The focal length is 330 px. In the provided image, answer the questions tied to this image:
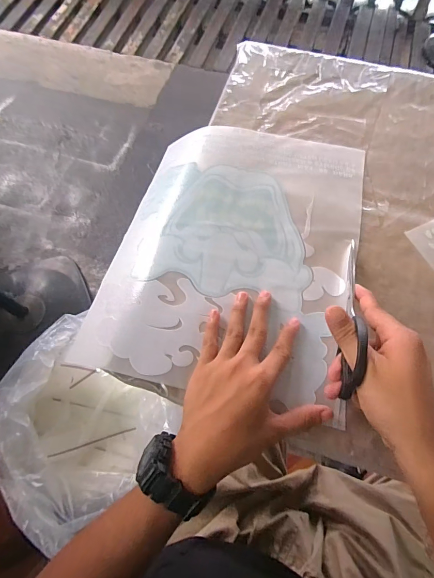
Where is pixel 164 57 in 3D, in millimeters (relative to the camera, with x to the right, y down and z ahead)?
(-284, -1256, 1769)

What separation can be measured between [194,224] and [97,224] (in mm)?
1104

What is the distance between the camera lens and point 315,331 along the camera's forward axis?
346 mm

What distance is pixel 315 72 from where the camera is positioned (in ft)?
1.619

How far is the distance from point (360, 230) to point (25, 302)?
112.9 centimetres

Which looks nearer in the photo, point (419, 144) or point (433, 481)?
point (433, 481)

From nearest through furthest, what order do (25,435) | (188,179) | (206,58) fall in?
(188,179) < (25,435) < (206,58)

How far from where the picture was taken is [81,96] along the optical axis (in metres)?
1.527

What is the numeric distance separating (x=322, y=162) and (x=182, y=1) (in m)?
2.233

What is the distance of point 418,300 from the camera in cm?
35.6

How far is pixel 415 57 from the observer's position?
1.718m

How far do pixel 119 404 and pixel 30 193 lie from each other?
107.3 cm

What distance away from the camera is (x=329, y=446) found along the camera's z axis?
304 millimetres

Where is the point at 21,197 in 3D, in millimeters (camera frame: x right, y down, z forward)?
(-835, -390, 1395)

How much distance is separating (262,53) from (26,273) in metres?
1.169

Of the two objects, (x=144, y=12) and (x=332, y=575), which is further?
(x=144, y=12)

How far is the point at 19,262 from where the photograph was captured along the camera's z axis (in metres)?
1.258

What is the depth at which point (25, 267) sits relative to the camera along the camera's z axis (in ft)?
4.195

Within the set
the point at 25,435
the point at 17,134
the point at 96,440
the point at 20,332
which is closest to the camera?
the point at 25,435

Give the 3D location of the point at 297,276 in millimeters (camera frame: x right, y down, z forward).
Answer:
(92, -14, 370)

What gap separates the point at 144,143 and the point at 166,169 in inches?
46.23

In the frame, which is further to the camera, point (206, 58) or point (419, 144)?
point (206, 58)

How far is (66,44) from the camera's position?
5.690 feet
